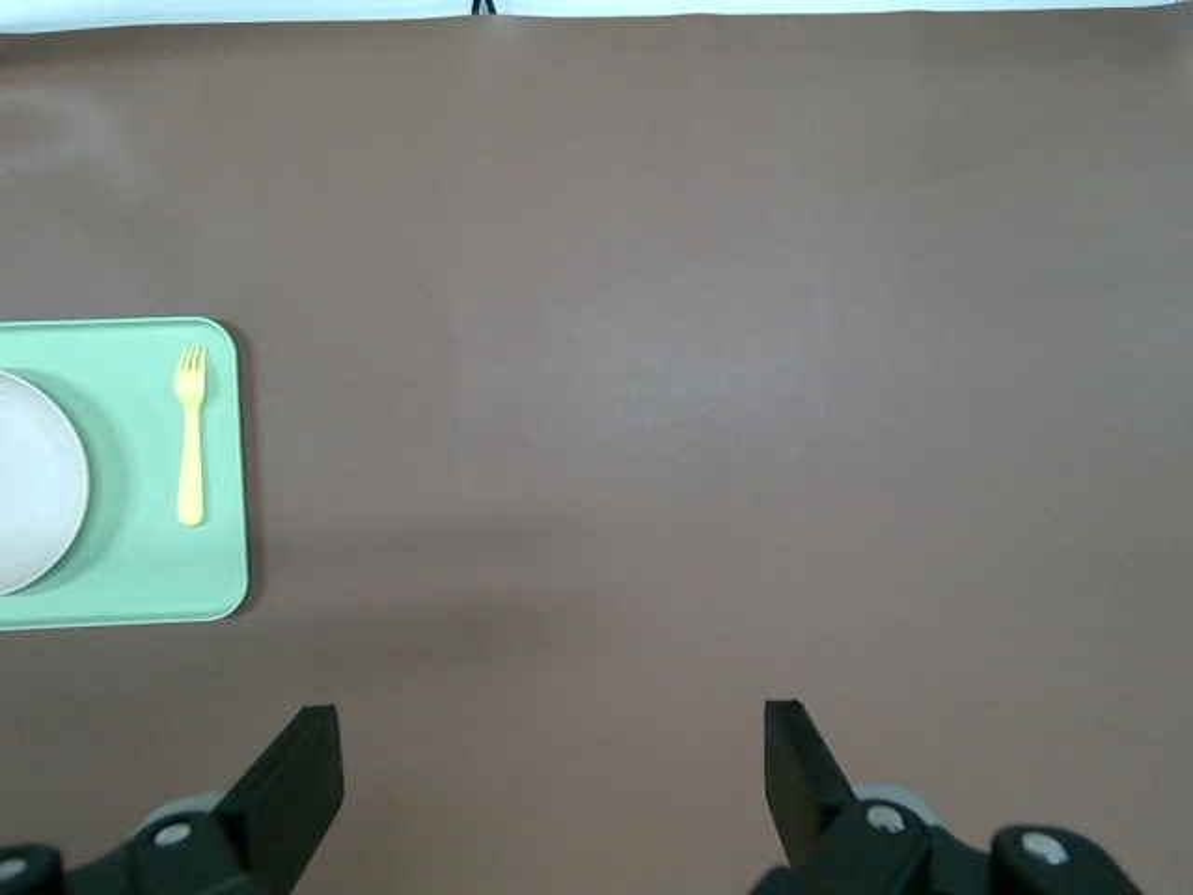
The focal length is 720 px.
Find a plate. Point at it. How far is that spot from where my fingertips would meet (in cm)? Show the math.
Where the fingertips would meet: pixel (553, 713), depth ≈ 16.4 cm
Plate: pixel (28, 485), depth ≈ 62.3 cm
Forward = object depth - fingertip depth = 62.3 - 16.4 = 45.9 cm
Right of the fingertips ≈ -48.9 cm
Down from the fingertips ≈ -2.9 cm
Total distance = √(forward² + right² + down²) = √(45.9² + (-48.9)² + (-2.9)²) = 67.1 cm
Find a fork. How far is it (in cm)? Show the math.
Pixel: (189, 435)
Edge pixels: (190, 345), (190, 526)
Apparent size = 526 - 345 = 181 px
Real size ≈ 15.8 cm
Distance from the camera = focal length · real size / apparent size = 720 · 15.8 / 181 = 62.9 cm
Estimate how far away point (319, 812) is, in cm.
13.7
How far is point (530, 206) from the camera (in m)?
0.631
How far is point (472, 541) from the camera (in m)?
0.639
